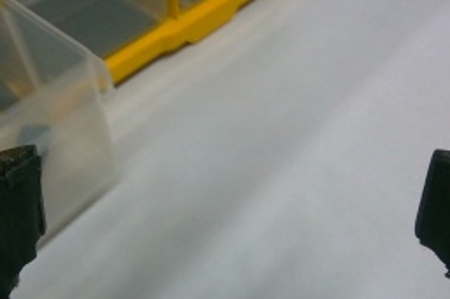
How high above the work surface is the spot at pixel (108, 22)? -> 4.9 centimeters
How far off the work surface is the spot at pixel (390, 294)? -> 0.0 centimeters
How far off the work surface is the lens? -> 19.9 centimeters
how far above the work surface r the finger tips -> 10.4 centimeters
